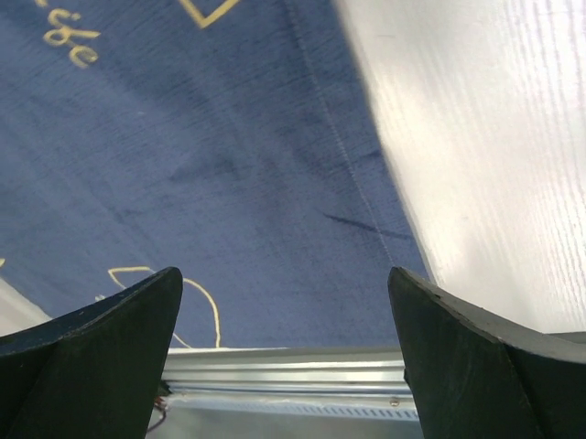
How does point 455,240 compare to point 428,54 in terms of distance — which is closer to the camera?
point 428,54

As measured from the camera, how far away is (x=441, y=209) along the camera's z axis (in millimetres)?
232

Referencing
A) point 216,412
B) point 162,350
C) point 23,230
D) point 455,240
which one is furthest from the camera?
point 216,412

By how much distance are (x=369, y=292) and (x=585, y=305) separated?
152 millimetres

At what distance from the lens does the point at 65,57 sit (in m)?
0.226

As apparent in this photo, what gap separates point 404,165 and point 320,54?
0.271ft

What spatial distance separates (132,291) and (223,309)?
28.4 centimetres

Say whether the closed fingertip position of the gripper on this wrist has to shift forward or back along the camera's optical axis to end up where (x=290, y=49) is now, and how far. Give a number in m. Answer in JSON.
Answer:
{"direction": "forward", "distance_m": 0.037}

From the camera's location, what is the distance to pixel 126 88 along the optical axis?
229 millimetres

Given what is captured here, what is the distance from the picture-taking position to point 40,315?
54.1 centimetres

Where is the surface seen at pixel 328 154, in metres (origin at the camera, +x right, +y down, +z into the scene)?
(0.022, -0.042, 0.219)

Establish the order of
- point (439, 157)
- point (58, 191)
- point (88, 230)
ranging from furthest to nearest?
point (88, 230)
point (58, 191)
point (439, 157)

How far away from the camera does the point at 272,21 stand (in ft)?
0.591

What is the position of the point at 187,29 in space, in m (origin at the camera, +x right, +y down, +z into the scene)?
(-0.058, -0.106, 0.196)

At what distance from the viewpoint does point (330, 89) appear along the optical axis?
0.193 m

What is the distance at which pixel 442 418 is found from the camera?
97 mm

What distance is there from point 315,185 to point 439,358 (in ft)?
0.503

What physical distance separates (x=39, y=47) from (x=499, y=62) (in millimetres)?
269

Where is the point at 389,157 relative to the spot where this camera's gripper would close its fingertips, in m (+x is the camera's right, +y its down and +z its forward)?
(0.062, -0.060, 0.069)

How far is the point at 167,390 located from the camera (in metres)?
0.596

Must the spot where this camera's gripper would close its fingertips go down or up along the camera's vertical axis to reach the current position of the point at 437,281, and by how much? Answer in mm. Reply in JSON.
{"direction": "down", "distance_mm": 25}

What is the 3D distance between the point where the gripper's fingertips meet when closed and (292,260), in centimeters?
15.0

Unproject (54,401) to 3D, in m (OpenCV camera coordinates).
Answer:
(-0.046, 0.034, 0.068)

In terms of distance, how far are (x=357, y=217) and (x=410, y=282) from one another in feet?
0.414

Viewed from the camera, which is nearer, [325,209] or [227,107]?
[227,107]

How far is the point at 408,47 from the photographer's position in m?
0.176

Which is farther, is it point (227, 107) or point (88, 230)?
point (88, 230)
